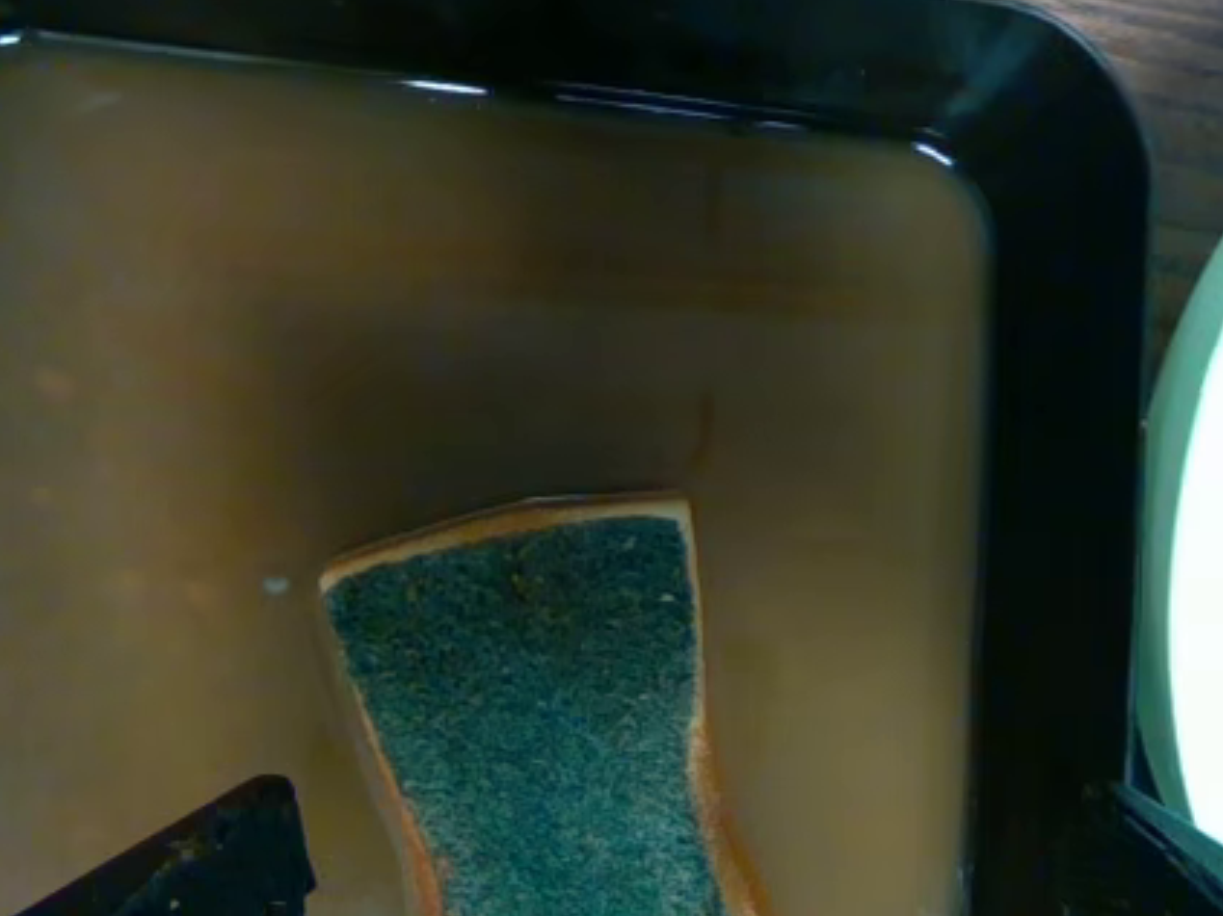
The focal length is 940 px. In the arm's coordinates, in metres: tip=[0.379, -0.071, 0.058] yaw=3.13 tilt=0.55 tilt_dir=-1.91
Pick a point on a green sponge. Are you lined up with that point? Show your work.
Green sponge: pixel (550, 744)
Where the gripper would land: (631, 758)
Error right in the image ≈ -0.011 m
Error up in the image ≈ 0.002 m
Image right, in the arm's axes = (cos(yaw), sin(yaw)) = (cos(3.13), sin(3.13)) = (-1.000, 0.012)
Image up, in the arm's axes = (-sin(yaw), cos(yaw)) = (-0.012, -1.000)
Move = error right × image right + error up × image up = -0.011 × (-1.000, 0.012) + 0.002 × (-0.012, -1.000) = (0.011, -0.002) m
Goal = tip + move = (0.379, -0.071) + (0.011, -0.002) = (0.390, -0.073) m
Length of the move = √(0.011² + (-0.002)²) = 0.011 m
Lined up (within 0.02 m)? 0.011 < 0.02, so yes
